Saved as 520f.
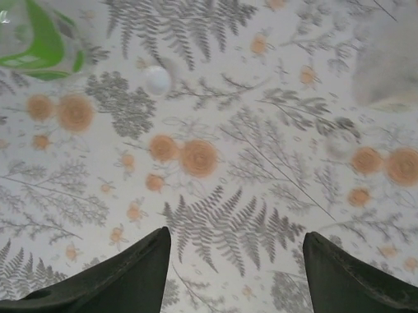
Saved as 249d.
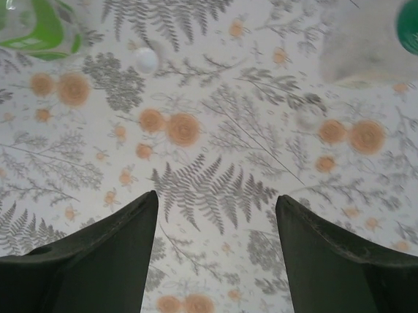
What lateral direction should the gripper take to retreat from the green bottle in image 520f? right
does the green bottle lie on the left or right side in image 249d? left
